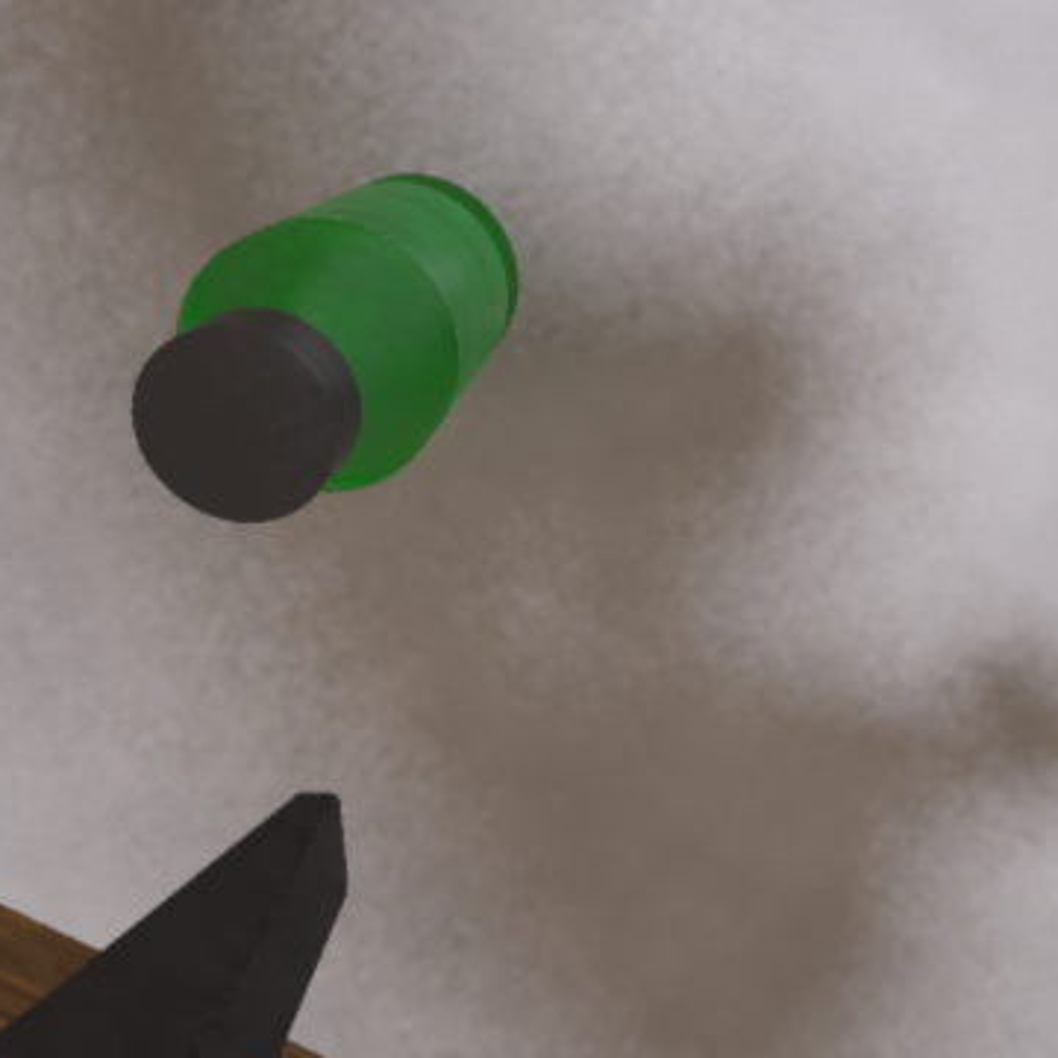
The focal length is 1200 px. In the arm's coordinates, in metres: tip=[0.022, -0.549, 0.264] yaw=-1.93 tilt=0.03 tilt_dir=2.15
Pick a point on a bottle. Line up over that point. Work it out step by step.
Bottle: at (324, 348)
Going straight down, the gripper lands at: (752, 375)
Error right in the image ~ -0.067 m
Error up in the image ~ 0.031 m
Image right, in the arm's axes = (cos(yaw), sin(yaw)) = (cos(-1.93), sin(-1.93)) = (-0.352, -0.936)
Image up, in the arm's axes = (-sin(yaw), cos(yaw)) = (0.936, -0.352)
Move = error right * image right + error up * image up = -0.067 * (-0.352, -0.936) + 0.031 * (0.936, -0.352) = (0.053, 0.052) m
Target = tip + move = (0.022, -0.549) + (0.053, 0.052) = (0.075, -0.497) m
Length of the move = sqrt(0.053**2 + 0.052**2) = 0.074 m
Lined up before the move (within 0.02 m)? 0.074 >= 0.02, so no
